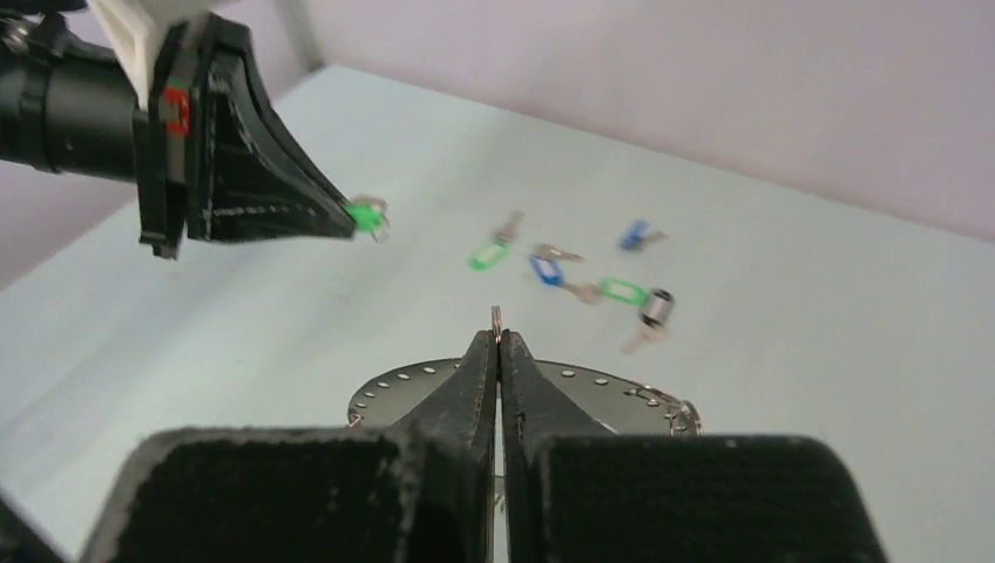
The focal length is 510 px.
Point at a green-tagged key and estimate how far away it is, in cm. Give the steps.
Position in the image: (620, 290)
Opposite edges: (599, 283), (646, 299)
Apparent size = √((646 − 599)² + (299 − 283)²) = 50 px
Physical size ≈ 5.1 cm
Distance from the camera = focal length × physical size / apparent size = 510 × 5.1 / 50 = 52.0 cm
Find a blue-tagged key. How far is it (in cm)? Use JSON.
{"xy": [547, 269], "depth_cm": 55.6}
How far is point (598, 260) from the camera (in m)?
0.562
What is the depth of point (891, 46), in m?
0.473
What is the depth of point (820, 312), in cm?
50.0
